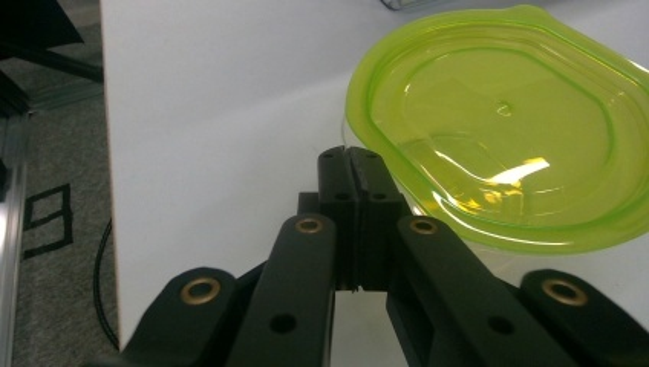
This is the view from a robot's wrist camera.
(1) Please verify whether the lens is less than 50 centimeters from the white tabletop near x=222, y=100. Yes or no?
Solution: yes
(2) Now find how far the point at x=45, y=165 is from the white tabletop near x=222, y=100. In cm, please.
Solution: 116.3 centimeters
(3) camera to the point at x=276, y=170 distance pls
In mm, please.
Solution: 171 millimeters
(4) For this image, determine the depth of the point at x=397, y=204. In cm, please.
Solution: 8.7 centimeters
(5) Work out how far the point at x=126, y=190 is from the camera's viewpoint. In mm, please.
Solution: 169 millimeters
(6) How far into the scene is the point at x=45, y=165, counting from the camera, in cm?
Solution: 103.1 centimeters
